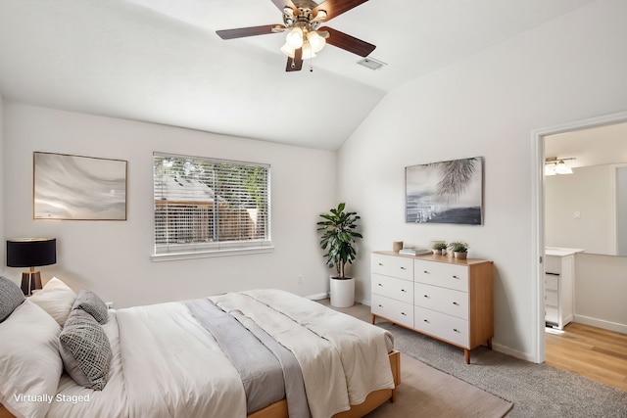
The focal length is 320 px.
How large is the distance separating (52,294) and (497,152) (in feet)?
13.1

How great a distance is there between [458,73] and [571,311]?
320 centimetres

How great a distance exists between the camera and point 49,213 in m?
3.16

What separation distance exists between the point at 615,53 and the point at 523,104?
0.68 metres

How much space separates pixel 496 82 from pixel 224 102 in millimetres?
2928

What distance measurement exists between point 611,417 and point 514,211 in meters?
1.66

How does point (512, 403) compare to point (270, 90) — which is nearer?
point (512, 403)

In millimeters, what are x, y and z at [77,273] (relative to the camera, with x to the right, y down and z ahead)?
(-2446, 671, 3285)

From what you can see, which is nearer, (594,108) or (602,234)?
(594,108)

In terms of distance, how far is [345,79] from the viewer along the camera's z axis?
12.9 ft

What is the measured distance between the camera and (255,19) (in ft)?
8.73

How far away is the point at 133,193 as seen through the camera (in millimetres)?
3615

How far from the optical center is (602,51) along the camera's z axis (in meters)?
2.55

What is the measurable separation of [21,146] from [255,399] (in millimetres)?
3307

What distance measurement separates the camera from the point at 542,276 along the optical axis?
2.90m

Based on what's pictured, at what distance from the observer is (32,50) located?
8.73 ft

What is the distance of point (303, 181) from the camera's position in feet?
16.3

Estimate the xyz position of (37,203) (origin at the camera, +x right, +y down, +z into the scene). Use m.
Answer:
(-2.72, -0.06, 3.12)

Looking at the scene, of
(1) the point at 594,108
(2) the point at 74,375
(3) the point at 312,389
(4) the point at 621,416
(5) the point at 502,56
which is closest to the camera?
(2) the point at 74,375

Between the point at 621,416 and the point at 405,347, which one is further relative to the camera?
the point at 405,347

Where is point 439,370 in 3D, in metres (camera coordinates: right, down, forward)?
(1.11, 1.42, 2.79)

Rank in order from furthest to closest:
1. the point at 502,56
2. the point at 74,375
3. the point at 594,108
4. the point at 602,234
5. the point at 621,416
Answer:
the point at 602,234, the point at 502,56, the point at 594,108, the point at 621,416, the point at 74,375

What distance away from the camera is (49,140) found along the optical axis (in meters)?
3.19
